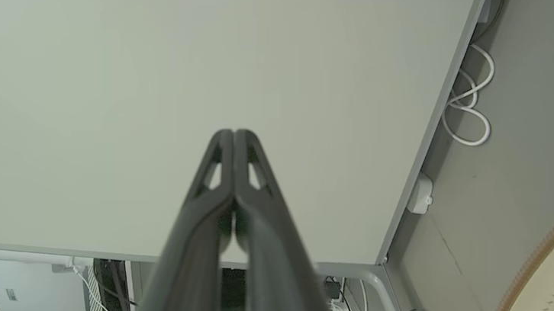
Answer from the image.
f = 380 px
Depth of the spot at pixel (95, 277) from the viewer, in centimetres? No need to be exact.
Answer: approx. 109 centimetres
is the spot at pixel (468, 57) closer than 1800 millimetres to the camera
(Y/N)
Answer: Y
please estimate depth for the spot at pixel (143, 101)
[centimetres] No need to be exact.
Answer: approx. 74 centimetres
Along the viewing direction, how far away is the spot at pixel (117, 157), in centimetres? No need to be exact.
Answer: approx. 80 centimetres
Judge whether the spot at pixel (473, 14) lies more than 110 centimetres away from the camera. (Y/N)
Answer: N
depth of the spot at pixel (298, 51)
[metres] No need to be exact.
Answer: approx. 0.71 metres
